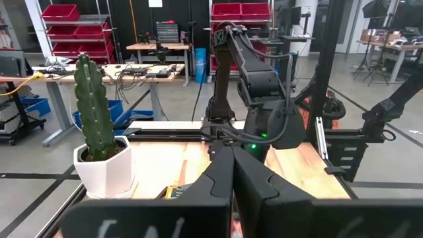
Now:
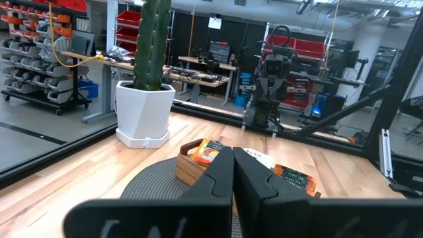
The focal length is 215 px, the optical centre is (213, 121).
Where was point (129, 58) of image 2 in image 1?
[73, 67]
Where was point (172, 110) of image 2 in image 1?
[133, 141]
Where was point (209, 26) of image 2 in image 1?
[150, 5]
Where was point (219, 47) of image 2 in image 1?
[166, 26]
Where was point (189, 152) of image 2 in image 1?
hidden
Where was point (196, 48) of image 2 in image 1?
[143, 33]
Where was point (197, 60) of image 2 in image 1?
[147, 47]
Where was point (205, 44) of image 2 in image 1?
[151, 27]
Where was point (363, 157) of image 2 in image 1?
[306, 142]
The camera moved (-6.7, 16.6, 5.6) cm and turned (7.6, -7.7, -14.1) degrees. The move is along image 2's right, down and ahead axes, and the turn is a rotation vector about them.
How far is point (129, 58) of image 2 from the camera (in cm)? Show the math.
In image 1: (73, 67)
Lens distortion: small
Without the rotation = (73, 67) rotated by (-7.6, 7.7, 14.1) degrees = (126, 73)
Parallax in y = 73 - 58 = 15 px
Pixels from centre = 73 - 121 = -48 px
Depth = (focal length × move down - pixels from centre × move ahead) / parallax = (215 × 16.6 - (-48) × 5.6) / 15 = (3569 - (-268.8)) / 15 = 3837.8 / 15 = 255.9 cm
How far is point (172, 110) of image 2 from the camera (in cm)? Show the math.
In image 1: (133, 141)
Lens distortion: small
Without the rotation = (133, 141) rotated by (-7.6, 7.7, 14.1) degrees = (158, 152)
Parallax in y = 152 - 110 = 42 px
Pixels from centre = 152 - 121 = 31 px
Depth = (focal length × move down - pixels from centre × move ahead) / parallax = (215 × 16.6 - 31 × 5.6) / 42 = (3569 - 173.6) / 42 = 3395.4 / 42 = 80.8 cm
